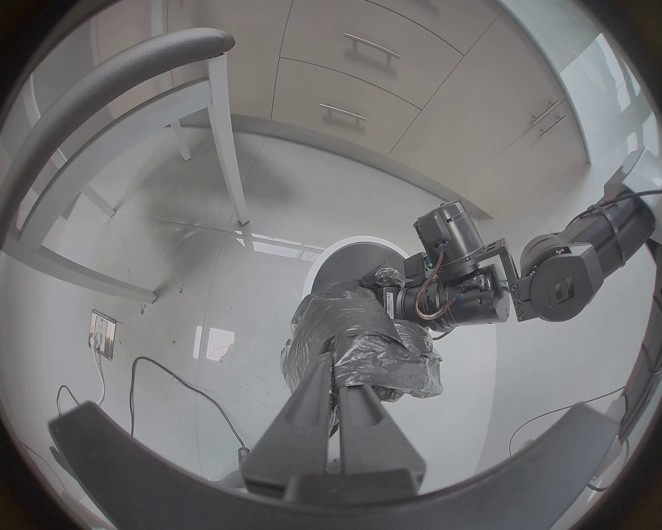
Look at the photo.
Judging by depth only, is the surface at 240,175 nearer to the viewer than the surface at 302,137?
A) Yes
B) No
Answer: A
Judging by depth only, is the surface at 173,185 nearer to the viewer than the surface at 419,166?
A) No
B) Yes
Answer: B
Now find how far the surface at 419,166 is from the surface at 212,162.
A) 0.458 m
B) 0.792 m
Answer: B
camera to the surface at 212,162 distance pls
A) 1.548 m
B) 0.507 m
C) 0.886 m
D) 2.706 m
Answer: B
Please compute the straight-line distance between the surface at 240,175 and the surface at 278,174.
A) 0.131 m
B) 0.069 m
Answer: A
